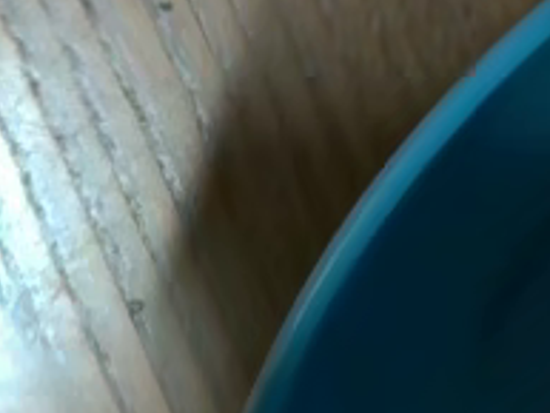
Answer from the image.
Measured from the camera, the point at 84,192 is 14.2 cm away.
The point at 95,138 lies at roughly 14.0 cm from the camera.
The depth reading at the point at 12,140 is 14.0 cm.
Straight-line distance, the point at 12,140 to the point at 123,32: 2.3 cm.
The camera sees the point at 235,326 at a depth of 14.6 cm.
